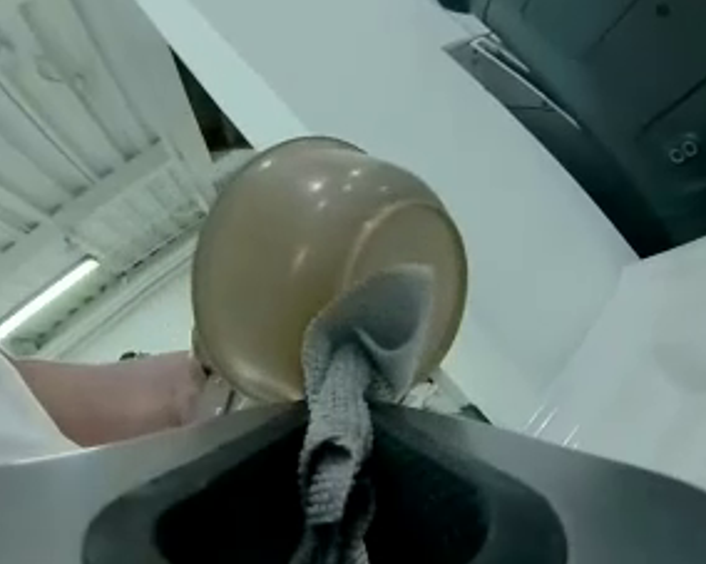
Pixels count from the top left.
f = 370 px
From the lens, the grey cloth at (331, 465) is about 9 centimeters away.
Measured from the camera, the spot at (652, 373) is 31 centimeters away.
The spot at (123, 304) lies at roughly 334 centimeters from the camera.
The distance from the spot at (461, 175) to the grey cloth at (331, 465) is 38 centimeters.
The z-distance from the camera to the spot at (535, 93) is 79 centimeters.
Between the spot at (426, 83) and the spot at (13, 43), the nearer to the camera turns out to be the spot at (426, 83).
